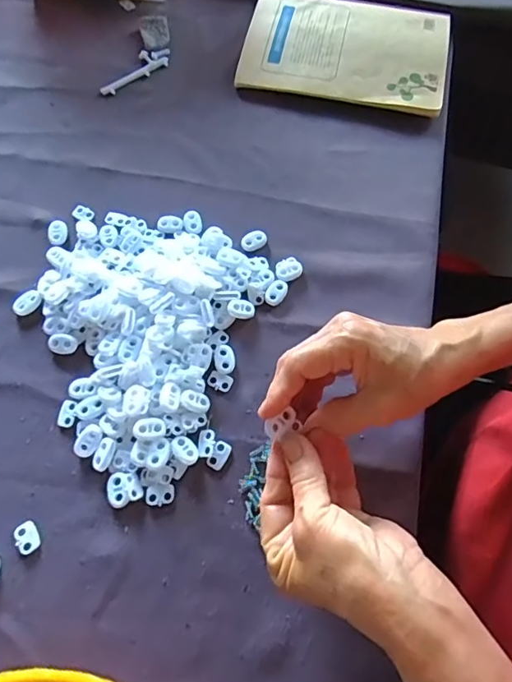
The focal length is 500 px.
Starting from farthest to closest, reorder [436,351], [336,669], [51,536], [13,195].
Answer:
[13,195], [51,536], [336,669], [436,351]

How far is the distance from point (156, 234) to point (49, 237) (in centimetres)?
9.1

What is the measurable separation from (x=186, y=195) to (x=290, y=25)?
224 millimetres

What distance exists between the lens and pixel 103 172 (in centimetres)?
46.6

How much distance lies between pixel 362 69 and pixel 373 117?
0.054m

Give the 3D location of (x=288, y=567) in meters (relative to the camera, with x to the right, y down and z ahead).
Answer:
(0.020, 0.121, 0.302)

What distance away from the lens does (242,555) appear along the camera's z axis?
14.53 inches

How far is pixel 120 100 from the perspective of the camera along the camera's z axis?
49.0 cm

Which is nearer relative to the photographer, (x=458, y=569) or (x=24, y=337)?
(x=458, y=569)

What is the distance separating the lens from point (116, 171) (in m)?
0.465

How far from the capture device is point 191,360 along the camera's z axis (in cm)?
39.6

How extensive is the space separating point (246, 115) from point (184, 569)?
0.387 metres

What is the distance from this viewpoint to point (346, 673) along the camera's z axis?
347 mm

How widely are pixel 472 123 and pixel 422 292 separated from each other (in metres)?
0.397

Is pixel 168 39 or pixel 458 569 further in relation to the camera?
pixel 168 39

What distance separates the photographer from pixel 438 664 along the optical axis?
0.264m

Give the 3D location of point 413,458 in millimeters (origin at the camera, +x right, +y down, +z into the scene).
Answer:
(114, 81, 370)

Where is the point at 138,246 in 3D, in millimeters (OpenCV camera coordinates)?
(-99, -83, 435)

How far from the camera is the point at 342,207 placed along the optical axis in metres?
0.439

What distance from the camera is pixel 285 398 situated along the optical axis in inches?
12.42

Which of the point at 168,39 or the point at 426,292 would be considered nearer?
the point at 426,292

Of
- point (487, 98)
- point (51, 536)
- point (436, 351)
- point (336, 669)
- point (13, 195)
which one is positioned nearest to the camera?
point (436, 351)

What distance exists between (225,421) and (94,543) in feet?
0.374
